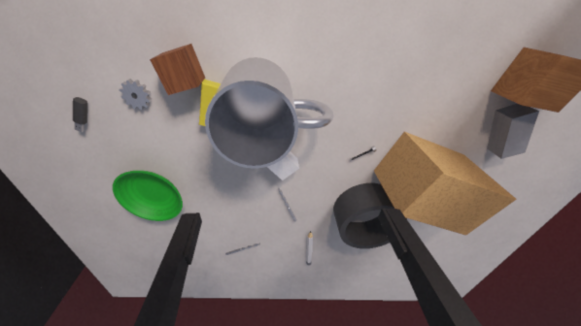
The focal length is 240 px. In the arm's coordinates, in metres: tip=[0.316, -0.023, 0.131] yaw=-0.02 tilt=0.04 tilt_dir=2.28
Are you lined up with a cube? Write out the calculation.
Cube: pixel (179, 69)
Spot straight below the gripper: (280, 88)
Gap right in the image ≈ -0.095 m
Gap up in the image ≈ 0.027 m
Image right, in the arm's axes = (cos(yaw), sin(yaw)) = (cos(-0.02), sin(-0.02)) = (1.000, -0.020)
Image up, in the arm's axes = (-sin(yaw), cos(yaw)) = (0.020, 1.000)
Move = gap right · image right + gap up · image up = -0.095 · (1.000, -0.020) + 0.027 · (0.020, 1.000) = (-0.094, 0.029) m
New position = tip + move = (0.316, -0.023) + (-0.094, 0.029) = (0.222, 0.006) m
Distance to move = √((-0.094)² + 0.029²) = 0.098 m
Lined up (within 0.02 m)? 0.098 ≥ 0.02, so no
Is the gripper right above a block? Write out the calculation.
Block: pixel (206, 98)
Spot straight below the gripper: (280, 88)
Gap right in the image ≈ -0.079 m
Gap up in the image ≈ -0.006 m
Image right, in the arm's axes = (cos(yaw), sin(yaw)) = (cos(-0.02), sin(-0.02)) = (1.000, -0.020)
Image up, in the arm's axes = (-sin(yaw), cos(yaw)) = (0.020, 1.000)
Move = gap right · image right + gap up · image up = -0.079 · (1.000, -0.020) + (-0.006) · (0.020, 1.000) = (-0.079, -0.004) m
New position = tip + move = (0.316, -0.023) + (-0.079, -0.004) = (0.237, -0.027) m
Distance to move = √((-0.079)² + (-0.004)²) = 0.079 m
Lined up (within 0.02 m)? 0.079 ≥ 0.02, so no
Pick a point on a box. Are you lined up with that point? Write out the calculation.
Box: pixel (439, 185)
Spot straight below the gripper: (280, 88)
Gap right in the image ≈ 0.153 m
Gap up in the image ≈ -0.068 m
Image right, in the arm's axes = (cos(yaw), sin(yaw)) = (cos(-0.02), sin(-0.02)) = (1.000, -0.020)
Image up, in the arm's axes = (-sin(yaw), cos(yaw)) = (0.020, 1.000)
Move = gap right · image right + gap up · image up = 0.153 · (1.000, -0.020) + (-0.068) · (0.020, 1.000) = (0.152, -0.071) m
New position = tip + move = (0.316, -0.023) + (0.152, -0.071) = (0.468, -0.094) m
Distance to move = √(0.152² + (-0.071)²) = 0.168 m
Lined up (within 0.02 m)? 0.168 ≥ 0.02, so no
